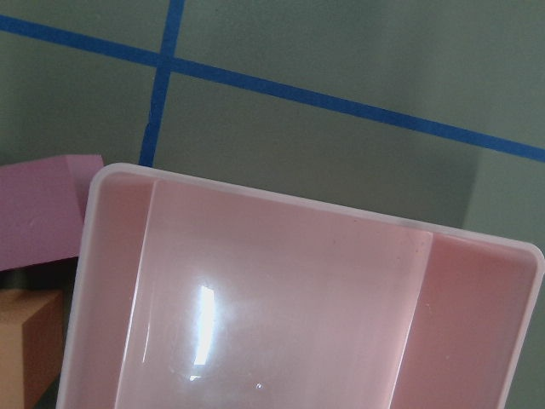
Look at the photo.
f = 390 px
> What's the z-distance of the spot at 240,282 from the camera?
297 millimetres
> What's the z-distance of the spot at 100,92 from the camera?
276 millimetres
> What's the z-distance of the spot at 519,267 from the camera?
226 millimetres
